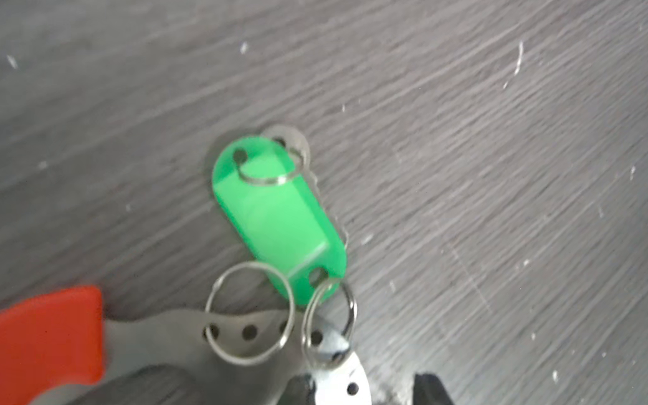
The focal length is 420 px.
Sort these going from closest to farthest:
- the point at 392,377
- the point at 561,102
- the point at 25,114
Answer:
the point at 25,114, the point at 392,377, the point at 561,102

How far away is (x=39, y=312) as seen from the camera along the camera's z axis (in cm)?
10.2

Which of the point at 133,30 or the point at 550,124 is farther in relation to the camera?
the point at 550,124

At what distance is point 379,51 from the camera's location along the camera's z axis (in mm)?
132

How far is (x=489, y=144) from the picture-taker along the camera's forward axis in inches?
5.73

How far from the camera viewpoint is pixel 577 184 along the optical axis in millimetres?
159

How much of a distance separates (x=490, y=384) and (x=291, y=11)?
133 mm

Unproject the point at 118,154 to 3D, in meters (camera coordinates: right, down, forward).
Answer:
(-0.051, -0.012, 0.110)

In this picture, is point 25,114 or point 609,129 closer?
point 25,114

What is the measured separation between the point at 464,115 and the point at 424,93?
0.058ft

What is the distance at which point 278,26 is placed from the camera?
122 mm

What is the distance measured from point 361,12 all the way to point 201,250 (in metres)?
0.08

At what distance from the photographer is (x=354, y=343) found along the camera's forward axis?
0.428 feet

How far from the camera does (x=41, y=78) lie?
0.343 feet

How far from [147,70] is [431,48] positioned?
0.09 meters

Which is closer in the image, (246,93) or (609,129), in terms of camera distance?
(246,93)

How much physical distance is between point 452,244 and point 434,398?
0.210ft

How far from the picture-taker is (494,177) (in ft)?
0.48

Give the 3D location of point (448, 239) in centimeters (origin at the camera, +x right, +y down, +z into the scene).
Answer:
(4.3, 1.1, 14.0)

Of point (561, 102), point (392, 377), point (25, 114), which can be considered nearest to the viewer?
point (25, 114)

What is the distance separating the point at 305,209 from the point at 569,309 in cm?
11.3

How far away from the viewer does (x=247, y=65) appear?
0.12m

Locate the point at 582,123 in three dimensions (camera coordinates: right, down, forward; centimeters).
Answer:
(10.6, -3.0, 16.0)
